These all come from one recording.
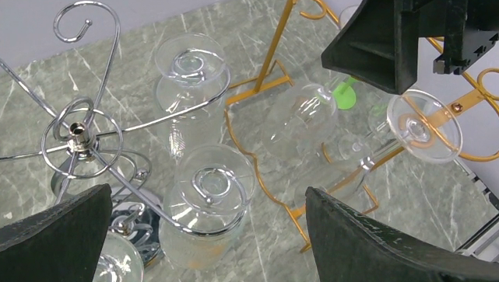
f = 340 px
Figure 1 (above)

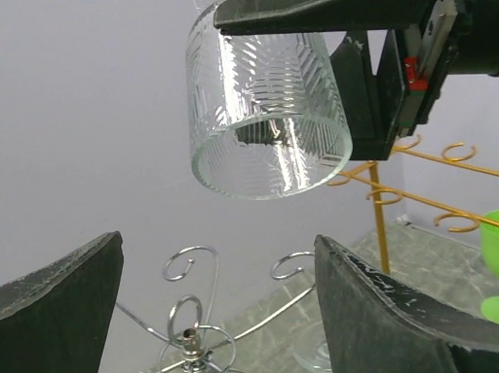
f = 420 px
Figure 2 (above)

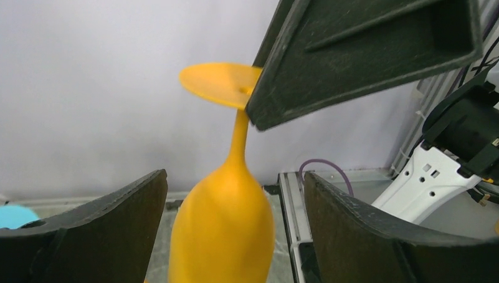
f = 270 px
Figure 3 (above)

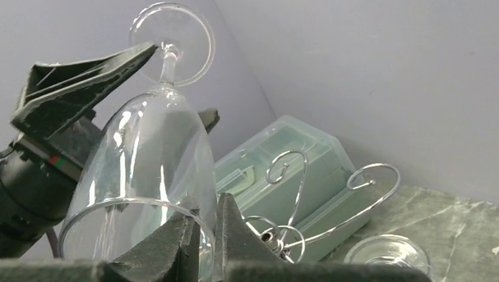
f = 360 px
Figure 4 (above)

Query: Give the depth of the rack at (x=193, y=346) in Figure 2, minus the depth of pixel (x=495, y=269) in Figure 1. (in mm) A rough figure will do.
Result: 218 mm
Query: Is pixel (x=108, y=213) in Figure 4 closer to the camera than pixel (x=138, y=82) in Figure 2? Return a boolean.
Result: True
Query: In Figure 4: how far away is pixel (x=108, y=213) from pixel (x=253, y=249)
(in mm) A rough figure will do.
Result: Roughly 60 mm
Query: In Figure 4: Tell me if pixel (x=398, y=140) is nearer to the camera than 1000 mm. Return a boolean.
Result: True
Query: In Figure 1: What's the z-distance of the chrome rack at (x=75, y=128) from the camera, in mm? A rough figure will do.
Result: Roughly 223 mm
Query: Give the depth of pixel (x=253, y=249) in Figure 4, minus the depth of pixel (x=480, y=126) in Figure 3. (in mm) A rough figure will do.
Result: -197 mm
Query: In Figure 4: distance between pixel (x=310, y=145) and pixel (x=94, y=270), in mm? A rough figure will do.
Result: Roughly 623 mm
